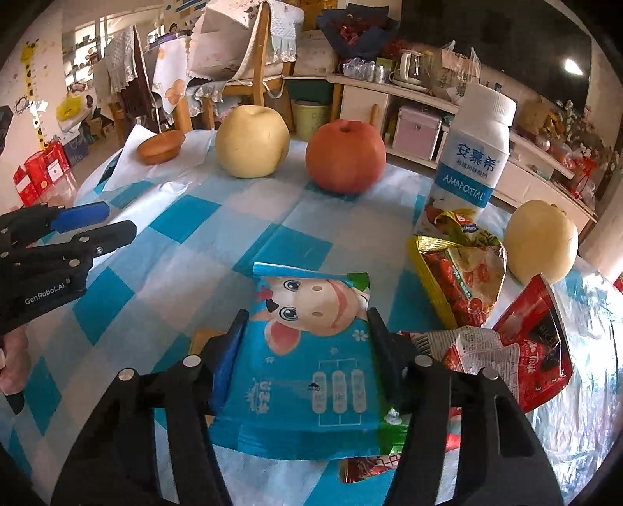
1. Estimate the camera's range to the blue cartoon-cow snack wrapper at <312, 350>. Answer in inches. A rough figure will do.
The blue cartoon-cow snack wrapper at <312, 350> sits about 4 in away.
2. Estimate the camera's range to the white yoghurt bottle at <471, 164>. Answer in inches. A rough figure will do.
The white yoghurt bottle at <471, 164> sits about 5 in away.
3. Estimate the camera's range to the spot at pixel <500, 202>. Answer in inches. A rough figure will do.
The spot at pixel <500, 202> sits about 39 in away.
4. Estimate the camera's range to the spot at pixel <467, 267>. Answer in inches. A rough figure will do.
The spot at pixel <467, 267> sits about 5 in away.
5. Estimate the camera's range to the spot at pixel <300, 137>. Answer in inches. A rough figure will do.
The spot at pixel <300, 137> sits about 55 in away.
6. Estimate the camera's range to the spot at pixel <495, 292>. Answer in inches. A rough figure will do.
The spot at pixel <495, 292> sits about 5 in away.
